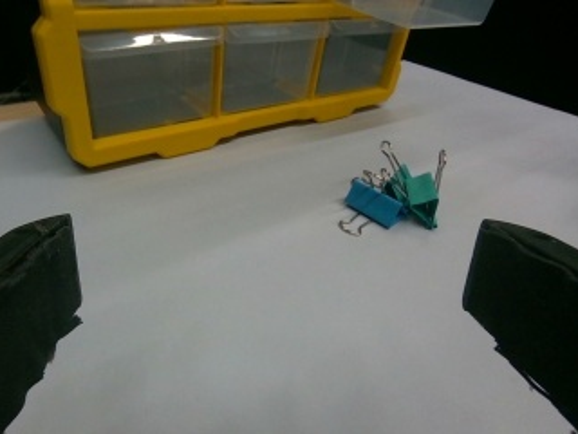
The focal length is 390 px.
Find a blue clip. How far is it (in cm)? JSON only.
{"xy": [382, 208], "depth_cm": 29.8}
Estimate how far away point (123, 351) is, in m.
0.200
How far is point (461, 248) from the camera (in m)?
0.290
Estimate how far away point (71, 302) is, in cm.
8.5
